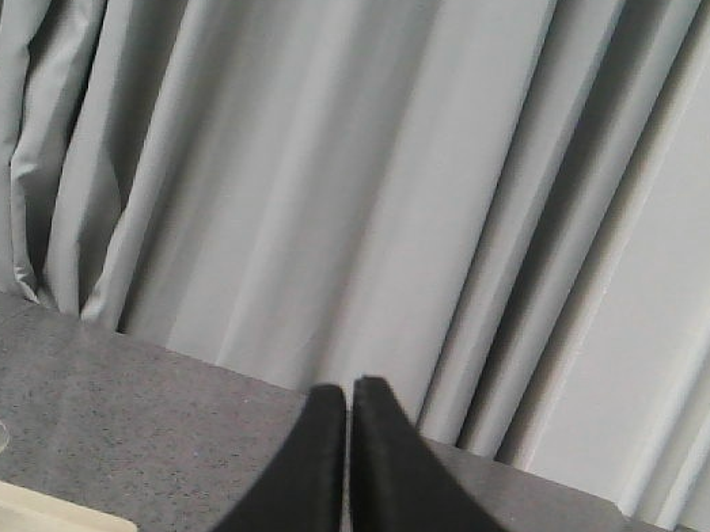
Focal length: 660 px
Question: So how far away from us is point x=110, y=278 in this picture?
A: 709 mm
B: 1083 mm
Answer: A

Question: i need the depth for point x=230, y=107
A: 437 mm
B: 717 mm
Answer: B

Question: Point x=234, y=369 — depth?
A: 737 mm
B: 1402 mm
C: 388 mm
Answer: A

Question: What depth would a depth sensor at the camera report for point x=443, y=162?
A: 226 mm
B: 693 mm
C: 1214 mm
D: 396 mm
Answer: B

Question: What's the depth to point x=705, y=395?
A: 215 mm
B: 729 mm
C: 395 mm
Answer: B

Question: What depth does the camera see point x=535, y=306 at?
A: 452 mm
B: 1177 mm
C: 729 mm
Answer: C

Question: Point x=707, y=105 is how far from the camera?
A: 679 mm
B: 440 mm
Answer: A

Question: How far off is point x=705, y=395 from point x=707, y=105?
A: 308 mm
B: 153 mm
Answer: A

